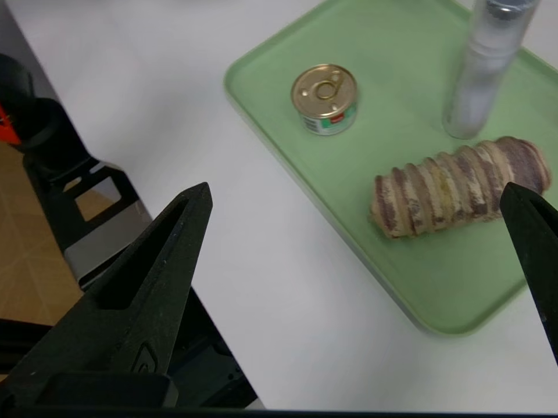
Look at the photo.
Looking at the picture, what's the actual width of the tin can at pixel column 325, row 87 in cm? Return JSON. -> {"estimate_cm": 6.4}
Estimate the camera's range to the tin can at pixel column 325, row 87. Give it in cm. Return JSON. -> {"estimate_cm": 37.7}
Tell me the distance between the tin can at pixel column 325, row 87 and the bottle at pixel column 462, row 112. Give it in cm. Return JSON. -> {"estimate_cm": 13.3}
